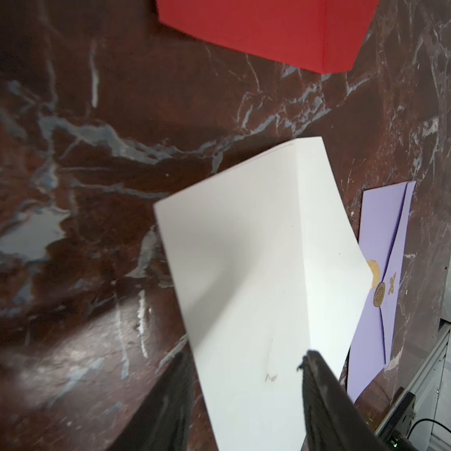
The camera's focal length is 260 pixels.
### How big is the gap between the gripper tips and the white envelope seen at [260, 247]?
7.0 centimeters.

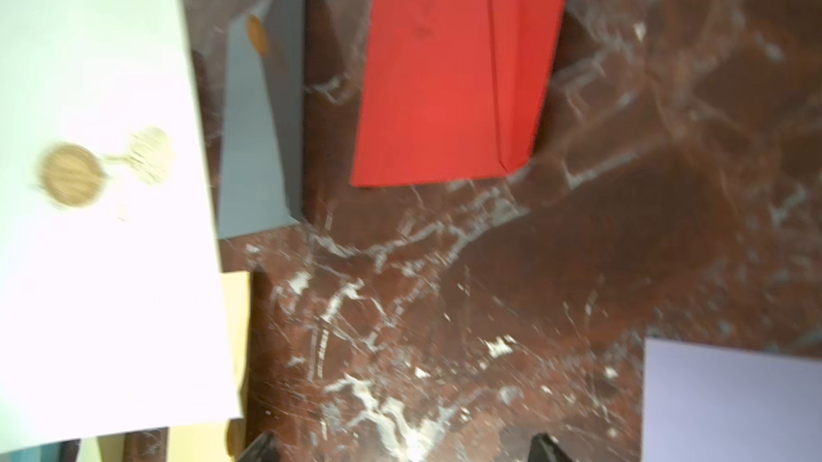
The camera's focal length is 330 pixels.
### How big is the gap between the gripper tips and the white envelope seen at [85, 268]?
15.6 centimeters.

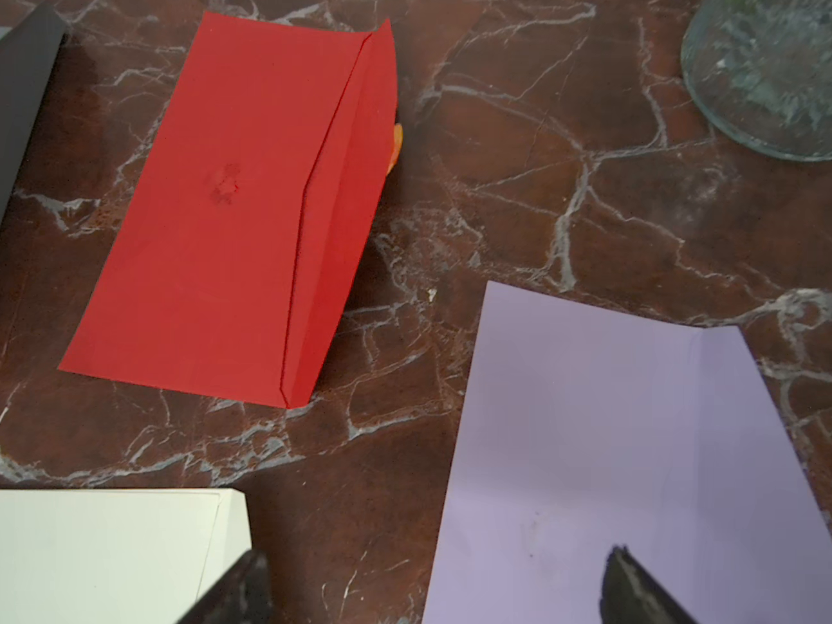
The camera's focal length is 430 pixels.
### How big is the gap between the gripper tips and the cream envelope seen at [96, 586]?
17.7 centimeters.

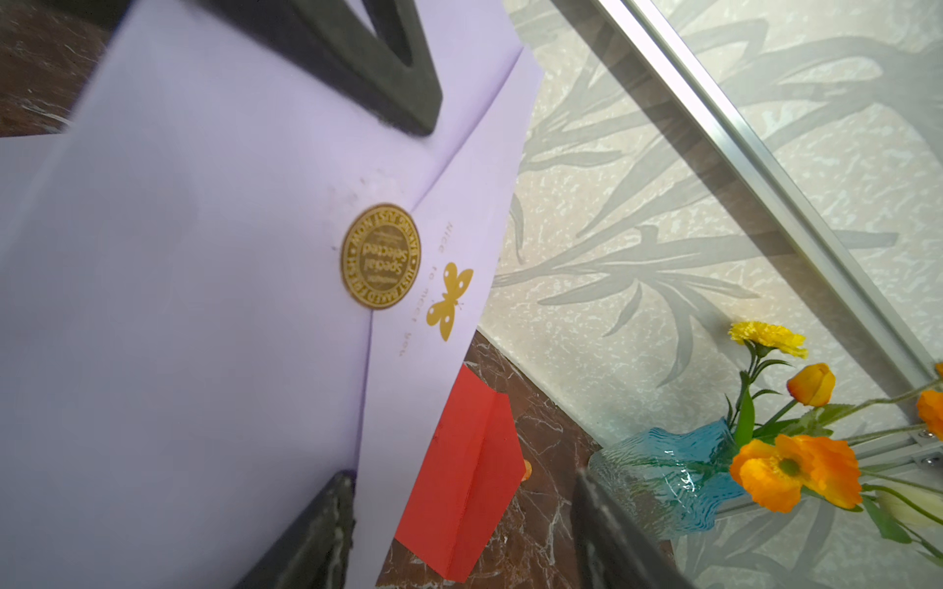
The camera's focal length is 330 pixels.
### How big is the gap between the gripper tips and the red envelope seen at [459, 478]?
29.8 centimeters.

